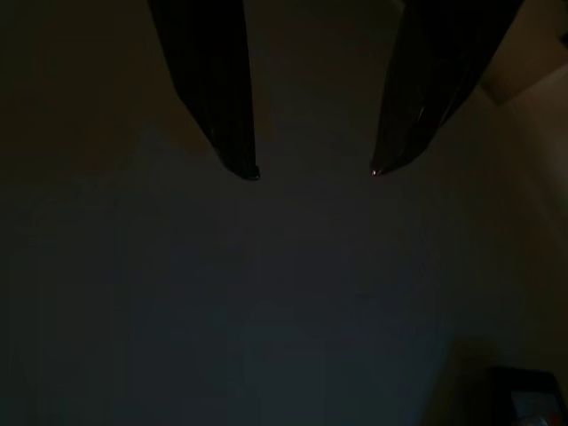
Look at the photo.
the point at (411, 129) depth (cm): 8
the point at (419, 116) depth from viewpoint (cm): 8
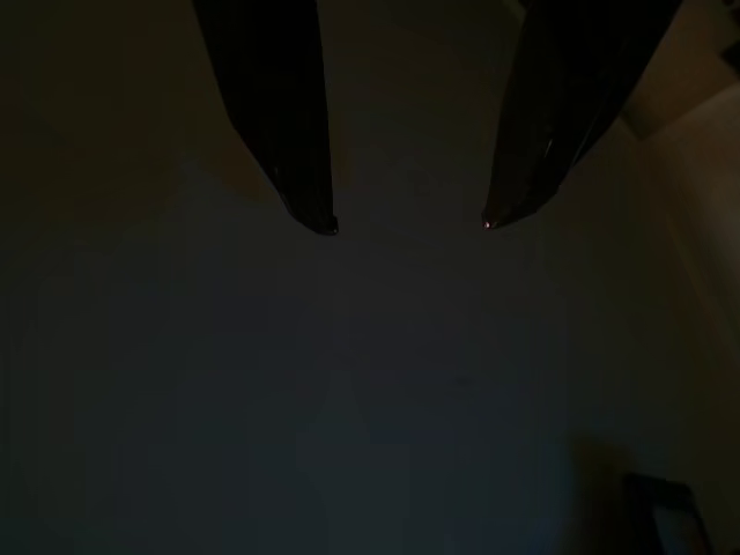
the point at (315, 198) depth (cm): 9
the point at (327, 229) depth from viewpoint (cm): 10
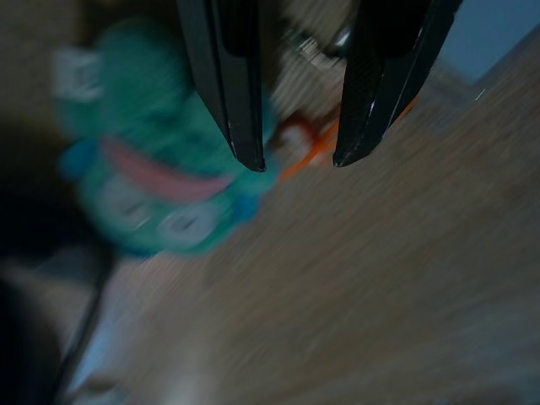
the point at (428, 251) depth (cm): 21
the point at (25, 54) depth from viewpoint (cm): 13
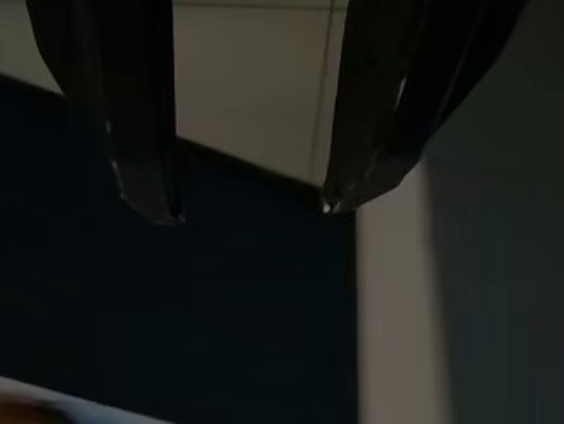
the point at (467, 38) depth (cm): 7
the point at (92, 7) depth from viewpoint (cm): 7
